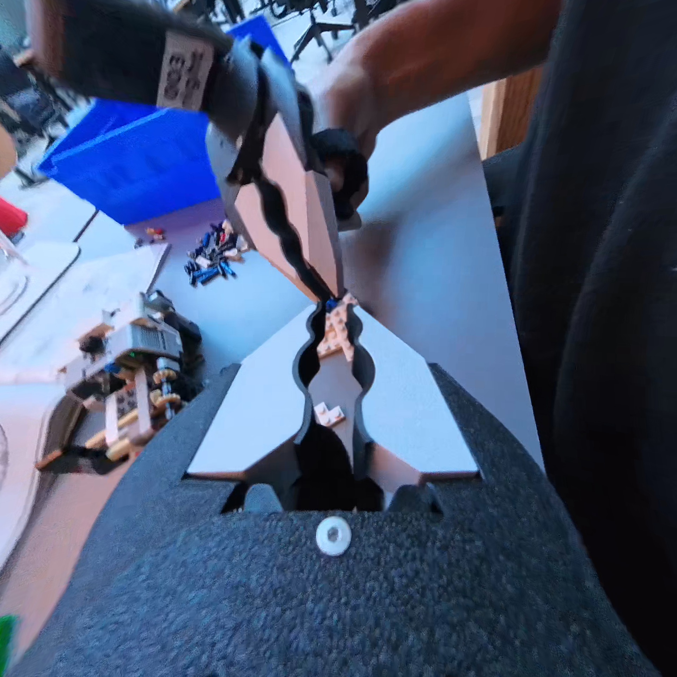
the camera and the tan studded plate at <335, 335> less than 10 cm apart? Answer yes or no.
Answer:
no
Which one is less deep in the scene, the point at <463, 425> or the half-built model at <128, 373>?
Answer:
Closer: the point at <463, 425>
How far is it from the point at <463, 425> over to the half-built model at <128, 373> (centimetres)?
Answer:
Estimated: 21.1 cm.
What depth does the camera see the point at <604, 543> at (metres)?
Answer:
Roughly 0.126 m from the viewpoint.
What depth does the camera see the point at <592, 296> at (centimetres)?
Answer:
The point at <592, 296> sits about 12.7 cm away.
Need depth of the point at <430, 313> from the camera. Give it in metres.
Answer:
I'd say 0.204 m.
